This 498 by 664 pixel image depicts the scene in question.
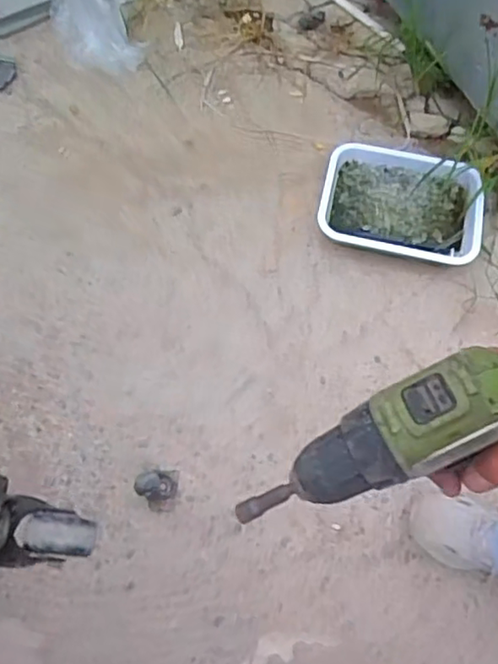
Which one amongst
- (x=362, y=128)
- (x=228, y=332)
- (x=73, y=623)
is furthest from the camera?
(x=362, y=128)

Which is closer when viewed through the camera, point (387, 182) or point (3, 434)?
point (3, 434)

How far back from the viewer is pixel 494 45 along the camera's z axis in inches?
43.42

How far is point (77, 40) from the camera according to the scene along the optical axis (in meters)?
1.42

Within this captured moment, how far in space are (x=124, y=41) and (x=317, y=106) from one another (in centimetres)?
49.2

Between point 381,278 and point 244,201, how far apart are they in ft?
1.11

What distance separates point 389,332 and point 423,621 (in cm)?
48.2

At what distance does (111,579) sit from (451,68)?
1.12 metres

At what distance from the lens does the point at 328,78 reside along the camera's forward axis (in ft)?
4.53

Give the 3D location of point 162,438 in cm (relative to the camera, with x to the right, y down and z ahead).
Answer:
(-15.6, 18.7, 113.2)

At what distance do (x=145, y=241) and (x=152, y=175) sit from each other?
15.8 centimetres

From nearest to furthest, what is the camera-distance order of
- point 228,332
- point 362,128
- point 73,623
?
point 73,623, point 228,332, point 362,128

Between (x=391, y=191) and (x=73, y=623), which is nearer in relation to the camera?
(x=73, y=623)

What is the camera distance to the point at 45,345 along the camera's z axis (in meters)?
1.21

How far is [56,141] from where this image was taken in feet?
4.41

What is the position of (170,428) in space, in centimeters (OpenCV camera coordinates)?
(-14.2, 17.0, 113.8)

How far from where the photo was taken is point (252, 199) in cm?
131.8

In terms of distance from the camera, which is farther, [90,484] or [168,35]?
[168,35]

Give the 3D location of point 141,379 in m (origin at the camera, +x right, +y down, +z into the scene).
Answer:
(-0.204, 0.086, 1.176)

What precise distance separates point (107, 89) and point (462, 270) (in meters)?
0.89

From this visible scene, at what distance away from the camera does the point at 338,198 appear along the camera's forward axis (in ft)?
4.12

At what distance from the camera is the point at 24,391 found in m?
1.17

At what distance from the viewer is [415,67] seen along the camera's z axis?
1.34m
